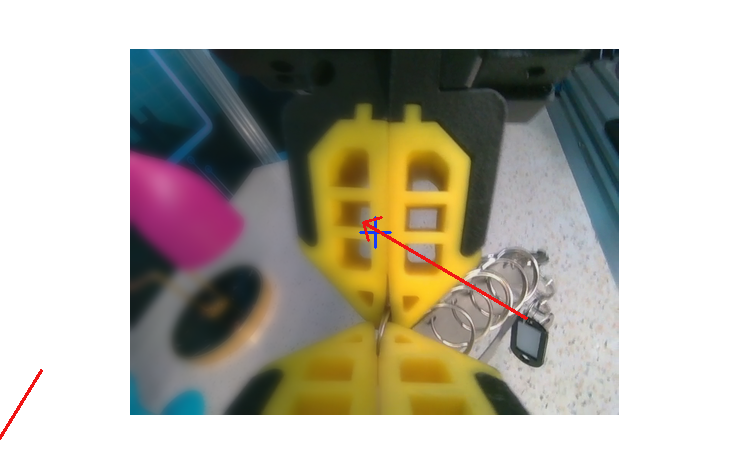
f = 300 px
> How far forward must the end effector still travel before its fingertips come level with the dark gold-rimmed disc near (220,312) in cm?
About 25.5 centimetres
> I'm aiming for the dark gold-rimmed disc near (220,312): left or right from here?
Left
